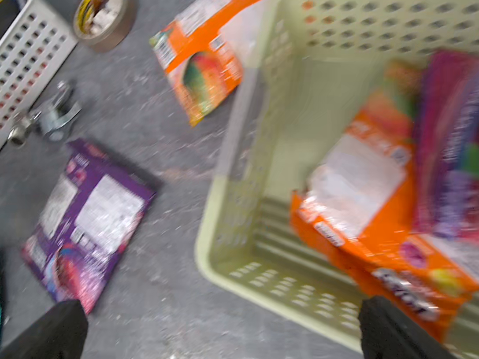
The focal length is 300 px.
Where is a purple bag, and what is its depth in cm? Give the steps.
Pixel: (100, 198)
Opposite edges: (46, 288), (114, 163)
Size in pixels = sqrt((114 - 46)^2 + (288 - 163)^2) = 142 px
Real size ≈ 15.1 cm
Depth = focal length * real size / size in pixels = 300 * 15.1 / 142 = 31.9 cm
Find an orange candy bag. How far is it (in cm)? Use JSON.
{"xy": [203, 46], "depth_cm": 31.0}
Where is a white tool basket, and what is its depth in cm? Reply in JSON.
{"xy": [30, 53], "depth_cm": 39.7}
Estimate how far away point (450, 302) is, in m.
0.193
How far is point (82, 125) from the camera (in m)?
0.398
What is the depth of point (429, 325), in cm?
19.8
